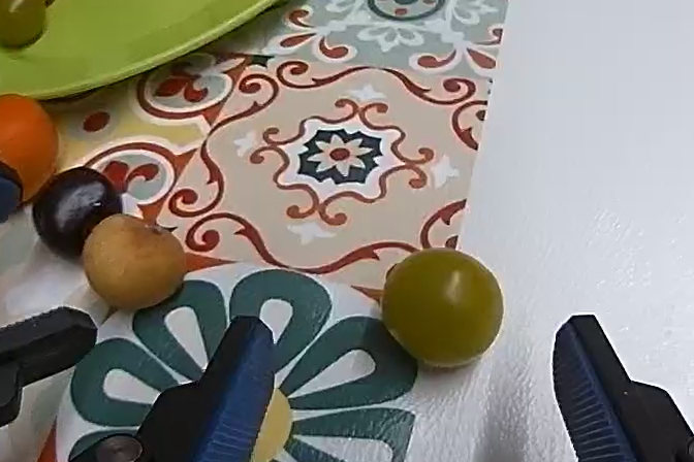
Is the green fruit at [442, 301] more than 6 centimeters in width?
No
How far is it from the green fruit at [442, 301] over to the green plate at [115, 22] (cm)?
20.5 centimeters
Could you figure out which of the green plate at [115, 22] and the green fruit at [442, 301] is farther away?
The green plate
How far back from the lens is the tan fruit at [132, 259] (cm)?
15.1 centimeters
